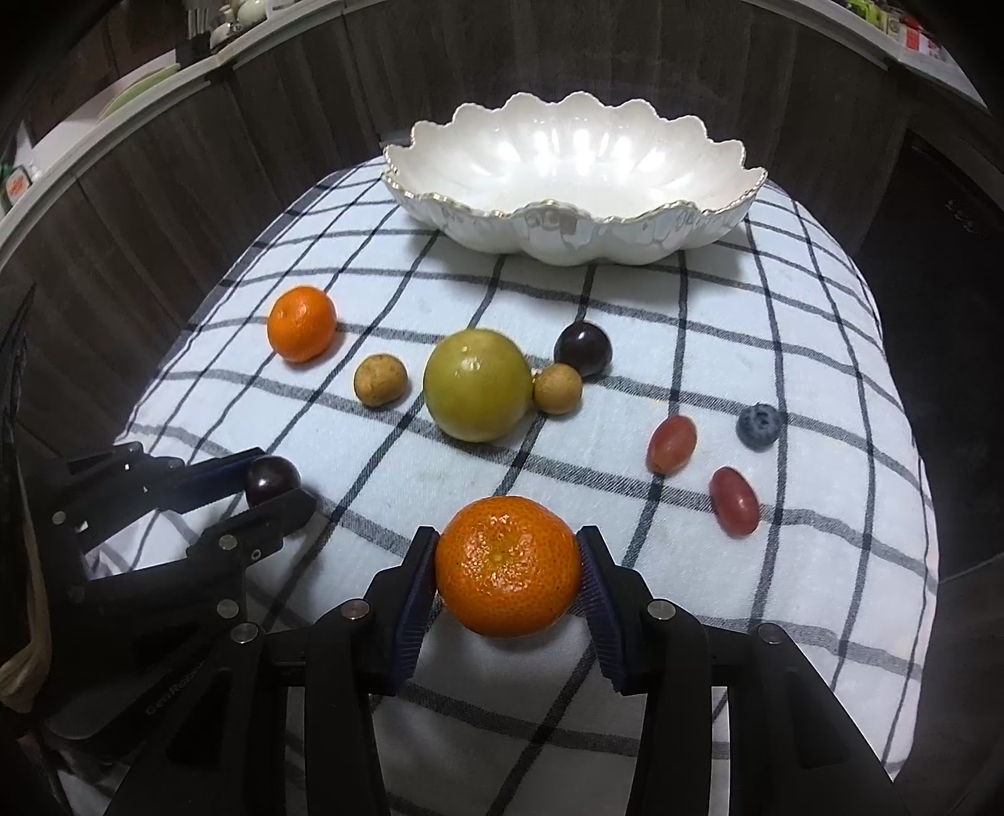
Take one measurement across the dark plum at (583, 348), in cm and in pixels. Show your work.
True size: about 2.7 cm
Endpoints: (559, 335), (610, 363)
Size in the image = sqrt((610 - 559)^2 + (363 - 335)^2) = 58 px
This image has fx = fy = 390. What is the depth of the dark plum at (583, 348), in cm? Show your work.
Distance = focal length * true size / size in the image = 390 * 2.7 / 58 = 18.2 cm
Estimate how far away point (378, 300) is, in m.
0.231
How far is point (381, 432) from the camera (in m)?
0.181
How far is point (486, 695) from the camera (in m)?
0.118
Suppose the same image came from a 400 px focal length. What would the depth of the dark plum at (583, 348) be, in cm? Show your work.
Distance = focal length * true size / size in the image = 400 * 2.7 / 58 = 18.6 cm
